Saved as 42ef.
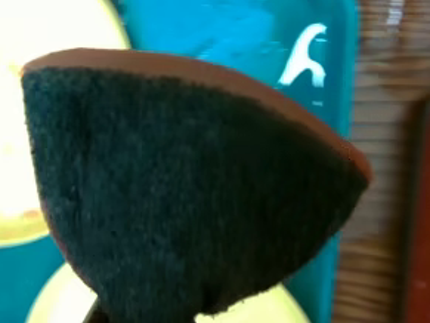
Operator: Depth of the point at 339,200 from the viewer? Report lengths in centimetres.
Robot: About 7.9 cm
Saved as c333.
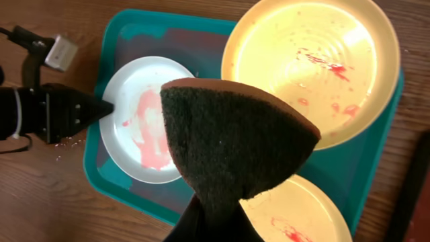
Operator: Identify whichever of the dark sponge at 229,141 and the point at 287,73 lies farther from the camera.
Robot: The point at 287,73
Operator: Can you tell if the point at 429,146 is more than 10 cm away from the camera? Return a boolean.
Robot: True
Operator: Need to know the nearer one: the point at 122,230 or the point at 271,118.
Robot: The point at 271,118
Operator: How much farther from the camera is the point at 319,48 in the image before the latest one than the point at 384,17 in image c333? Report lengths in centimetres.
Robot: 7.2 cm
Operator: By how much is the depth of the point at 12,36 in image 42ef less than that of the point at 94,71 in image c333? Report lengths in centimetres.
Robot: 9.2 cm
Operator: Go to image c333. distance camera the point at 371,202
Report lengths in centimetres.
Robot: About 25.7 cm
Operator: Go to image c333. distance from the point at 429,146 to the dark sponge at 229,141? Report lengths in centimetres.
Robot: About 27.0 cm
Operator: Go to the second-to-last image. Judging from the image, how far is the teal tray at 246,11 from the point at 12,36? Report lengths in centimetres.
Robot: About 14.9 cm
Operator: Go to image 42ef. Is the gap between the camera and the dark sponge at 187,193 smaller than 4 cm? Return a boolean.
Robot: False
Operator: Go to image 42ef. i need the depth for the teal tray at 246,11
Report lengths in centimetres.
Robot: About 28.3 cm
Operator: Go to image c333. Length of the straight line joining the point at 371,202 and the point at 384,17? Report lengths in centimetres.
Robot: About 20.3 cm
